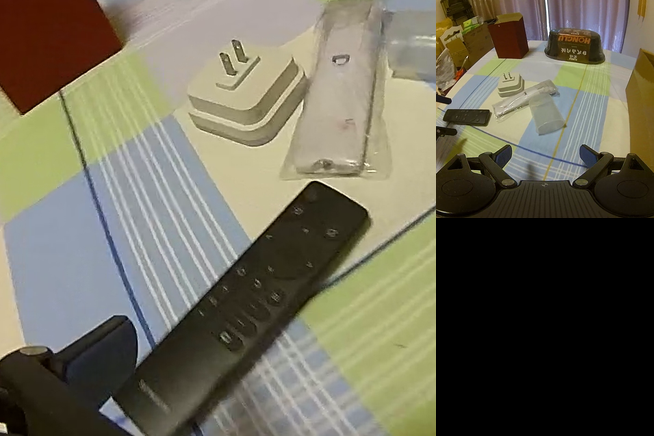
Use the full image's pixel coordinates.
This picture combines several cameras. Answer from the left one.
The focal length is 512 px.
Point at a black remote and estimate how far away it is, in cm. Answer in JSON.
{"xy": [247, 308], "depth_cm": 23.2}
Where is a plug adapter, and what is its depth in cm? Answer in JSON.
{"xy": [247, 94], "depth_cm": 29.5}
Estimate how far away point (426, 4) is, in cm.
35.2
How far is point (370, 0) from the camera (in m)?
0.331
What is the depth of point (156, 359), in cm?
22.3
